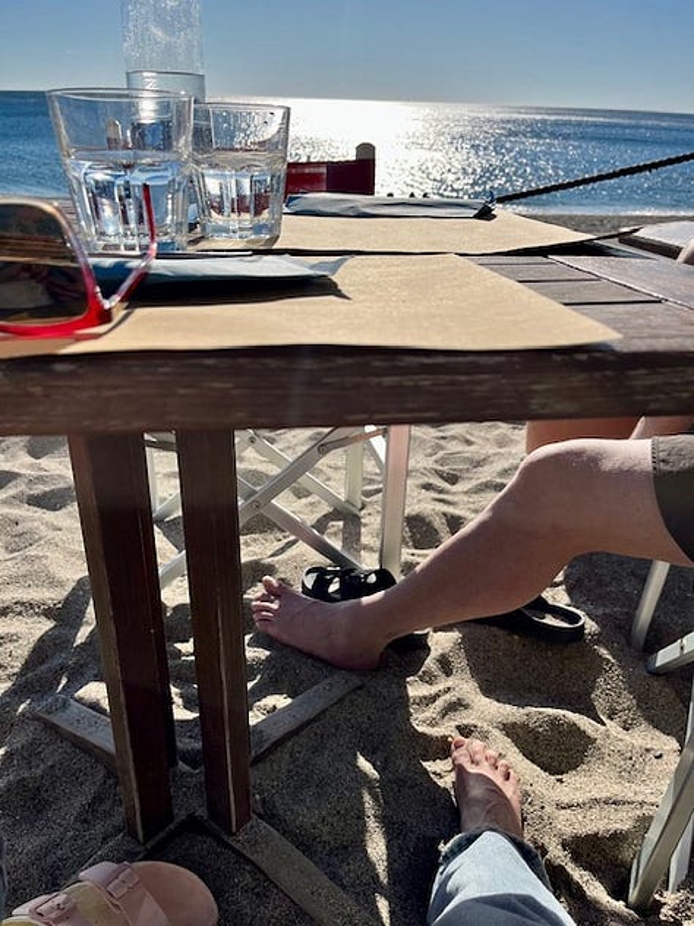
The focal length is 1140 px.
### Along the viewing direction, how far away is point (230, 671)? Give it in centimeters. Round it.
135 centimeters

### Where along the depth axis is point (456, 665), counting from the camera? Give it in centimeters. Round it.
184 centimeters

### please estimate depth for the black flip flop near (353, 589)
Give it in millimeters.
1935 millimeters

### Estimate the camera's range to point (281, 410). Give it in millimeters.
953 millimeters

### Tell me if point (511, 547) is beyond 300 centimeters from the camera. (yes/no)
No

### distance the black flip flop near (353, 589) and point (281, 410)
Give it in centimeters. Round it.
102 centimeters

